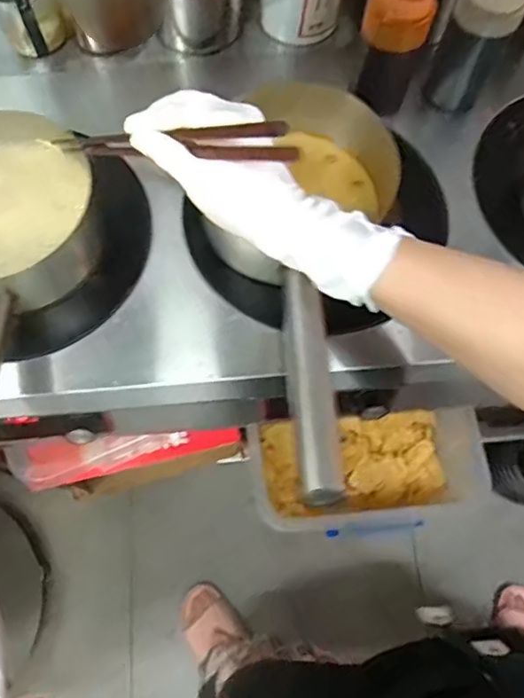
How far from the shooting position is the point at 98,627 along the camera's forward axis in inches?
48.13

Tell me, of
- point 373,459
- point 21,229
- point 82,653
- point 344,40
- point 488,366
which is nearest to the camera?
point 488,366

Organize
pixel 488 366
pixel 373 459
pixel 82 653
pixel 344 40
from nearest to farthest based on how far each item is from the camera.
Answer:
1. pixel 488 366
2. pixel 344 40
3. pixel 373 459
4. pixel 82 653

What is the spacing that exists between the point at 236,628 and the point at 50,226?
94.6cm

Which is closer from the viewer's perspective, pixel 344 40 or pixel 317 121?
pixel 317 121

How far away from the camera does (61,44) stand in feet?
2.37

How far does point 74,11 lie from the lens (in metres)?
0.70

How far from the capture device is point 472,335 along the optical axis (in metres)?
0.34

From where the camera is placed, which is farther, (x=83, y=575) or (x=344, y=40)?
(x=83, y=575)

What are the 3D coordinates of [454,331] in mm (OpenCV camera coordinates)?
(110, -11, 348)

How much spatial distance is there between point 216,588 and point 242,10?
106.3cm

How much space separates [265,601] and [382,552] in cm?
26.2

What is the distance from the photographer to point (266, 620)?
124.5cm

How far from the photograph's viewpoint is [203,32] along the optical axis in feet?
2.35

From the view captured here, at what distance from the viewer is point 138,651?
1230mm

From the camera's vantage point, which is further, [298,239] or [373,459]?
[373,459]

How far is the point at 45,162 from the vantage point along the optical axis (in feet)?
2.01

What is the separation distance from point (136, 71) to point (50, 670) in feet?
3.63

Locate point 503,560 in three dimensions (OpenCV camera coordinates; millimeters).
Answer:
(498, 437, 1293)

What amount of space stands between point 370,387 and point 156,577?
0.83 meters

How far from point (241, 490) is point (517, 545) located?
577mm

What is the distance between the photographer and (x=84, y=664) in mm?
1201

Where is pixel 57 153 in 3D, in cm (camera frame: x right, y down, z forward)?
(-22.1, -21.0, 61.5)
